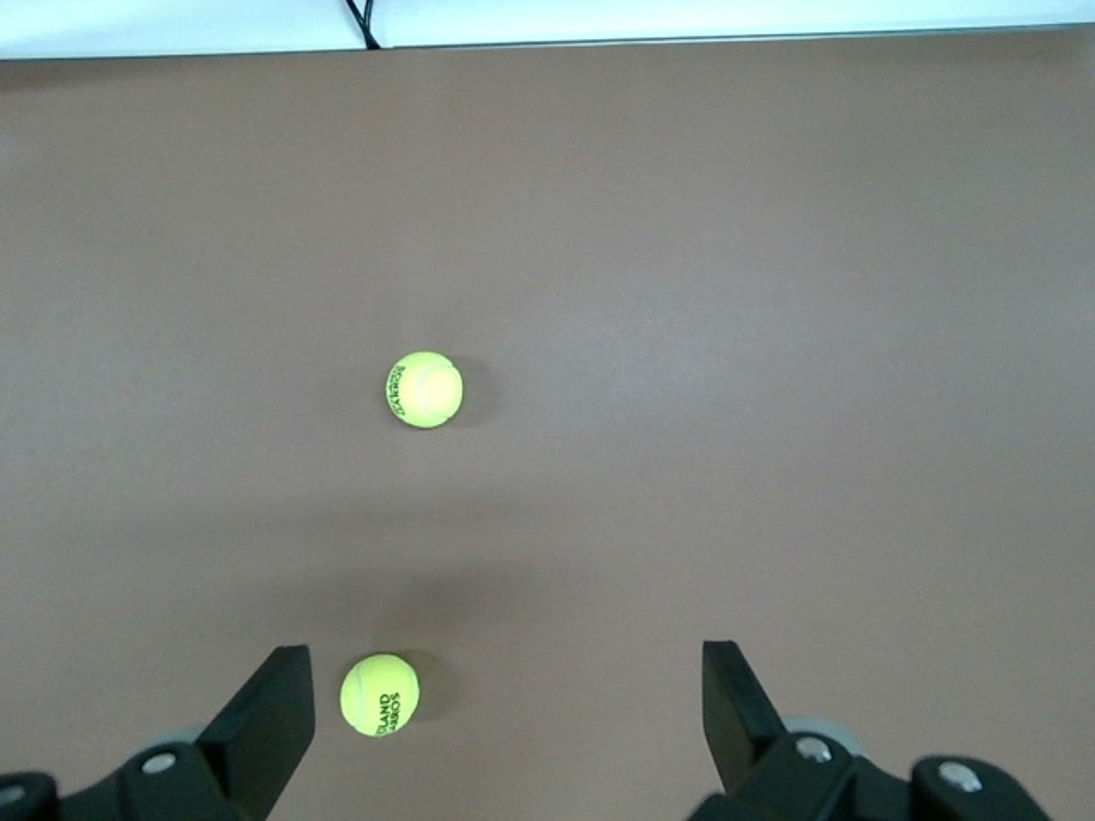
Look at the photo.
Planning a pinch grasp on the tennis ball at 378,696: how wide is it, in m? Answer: 0.065
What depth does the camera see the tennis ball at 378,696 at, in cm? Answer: 56.0
